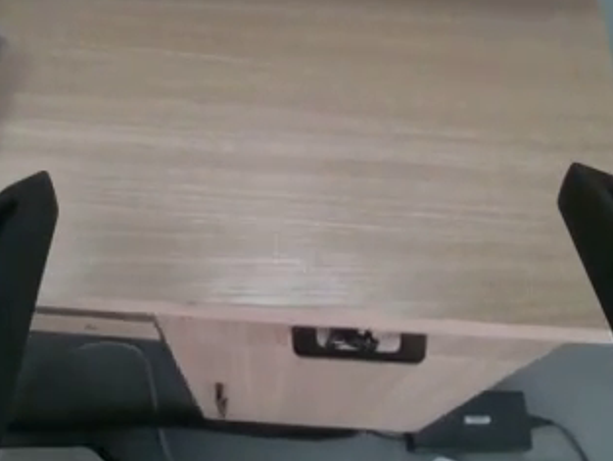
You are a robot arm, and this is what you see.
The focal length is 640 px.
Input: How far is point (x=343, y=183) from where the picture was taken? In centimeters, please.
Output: About 47.8 cm
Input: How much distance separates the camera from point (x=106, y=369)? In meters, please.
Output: About 1.091 m
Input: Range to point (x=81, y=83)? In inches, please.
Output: About 19.3 in
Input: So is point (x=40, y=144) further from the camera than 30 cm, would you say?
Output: Yes
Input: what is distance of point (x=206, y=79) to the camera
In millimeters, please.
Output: About 504 mm
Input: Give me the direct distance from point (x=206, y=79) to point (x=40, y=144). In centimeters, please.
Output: About 13.8 cm
